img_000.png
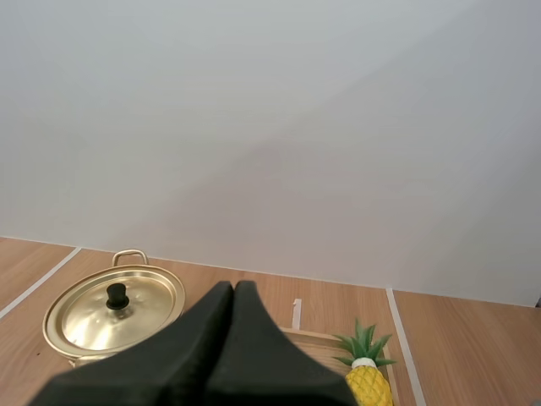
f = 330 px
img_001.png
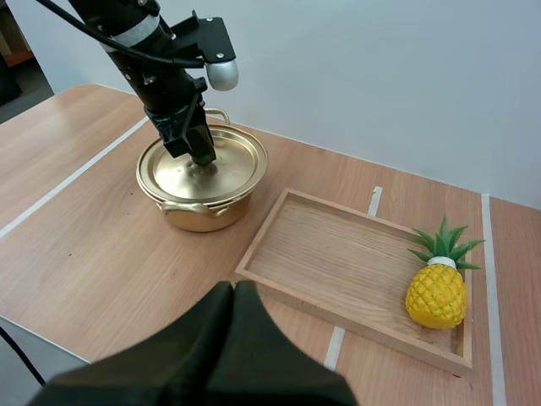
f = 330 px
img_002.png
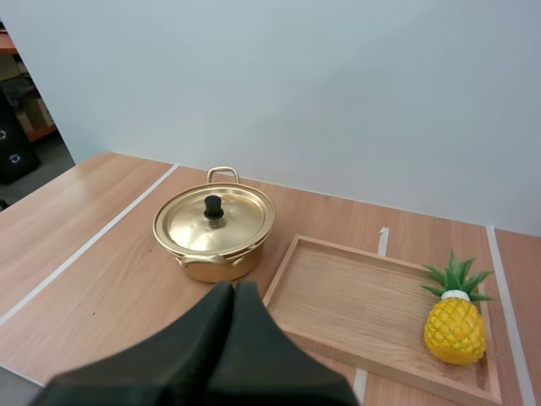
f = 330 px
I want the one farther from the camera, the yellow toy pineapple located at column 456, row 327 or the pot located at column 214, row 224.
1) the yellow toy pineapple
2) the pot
2)
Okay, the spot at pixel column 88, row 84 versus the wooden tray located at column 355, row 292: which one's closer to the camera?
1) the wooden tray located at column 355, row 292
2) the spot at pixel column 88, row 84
1)
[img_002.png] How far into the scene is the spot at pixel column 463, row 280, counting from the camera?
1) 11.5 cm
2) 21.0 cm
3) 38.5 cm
3)
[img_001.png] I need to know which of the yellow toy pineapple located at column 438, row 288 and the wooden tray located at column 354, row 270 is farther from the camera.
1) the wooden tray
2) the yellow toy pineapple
1)
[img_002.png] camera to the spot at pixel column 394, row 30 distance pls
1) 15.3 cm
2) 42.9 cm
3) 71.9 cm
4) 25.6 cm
2)
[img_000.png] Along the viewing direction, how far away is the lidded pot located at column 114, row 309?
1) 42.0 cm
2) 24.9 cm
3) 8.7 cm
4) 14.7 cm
1)
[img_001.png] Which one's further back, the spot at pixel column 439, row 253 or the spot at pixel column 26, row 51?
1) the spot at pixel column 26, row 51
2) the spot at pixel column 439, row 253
1)
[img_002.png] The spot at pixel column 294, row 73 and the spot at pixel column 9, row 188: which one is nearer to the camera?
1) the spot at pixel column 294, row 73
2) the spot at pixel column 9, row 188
1)
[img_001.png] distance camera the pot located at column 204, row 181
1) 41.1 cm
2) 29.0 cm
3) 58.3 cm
1)
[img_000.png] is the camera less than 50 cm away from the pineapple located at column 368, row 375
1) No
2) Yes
2)
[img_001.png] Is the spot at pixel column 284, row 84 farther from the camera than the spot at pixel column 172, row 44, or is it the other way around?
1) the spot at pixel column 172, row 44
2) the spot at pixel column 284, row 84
2)
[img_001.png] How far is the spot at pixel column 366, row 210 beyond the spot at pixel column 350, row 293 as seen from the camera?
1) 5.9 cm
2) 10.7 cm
2)
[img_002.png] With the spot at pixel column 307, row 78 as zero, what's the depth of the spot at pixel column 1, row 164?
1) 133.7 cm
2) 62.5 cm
1)
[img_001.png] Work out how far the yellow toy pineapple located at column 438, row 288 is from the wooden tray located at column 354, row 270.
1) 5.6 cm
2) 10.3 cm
2)
